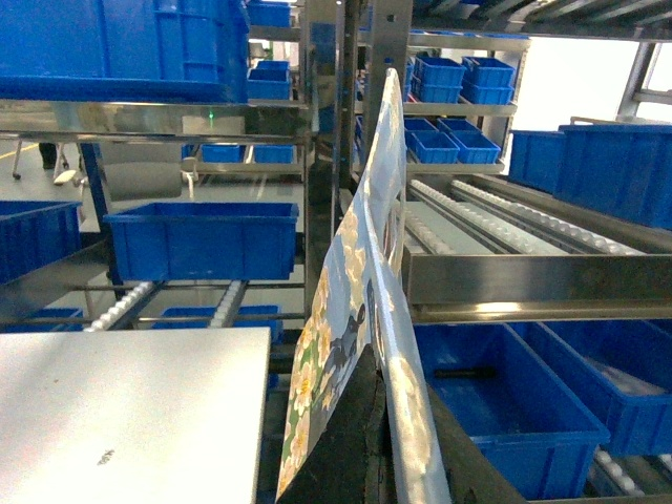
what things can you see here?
blue bins, metal racks with rollers, a flat white surface, a patterned thin item up close
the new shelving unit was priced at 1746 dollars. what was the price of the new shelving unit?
it was priced at 1746 dollars.
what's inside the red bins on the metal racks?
the bins on the racks are blue, not red.
What is the direct line distance between the point near (127, 410) and the open blue bin near (504, 399) in mm? Tell me briefly.
Just about 963 mm.
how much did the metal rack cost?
can't tell from the photo
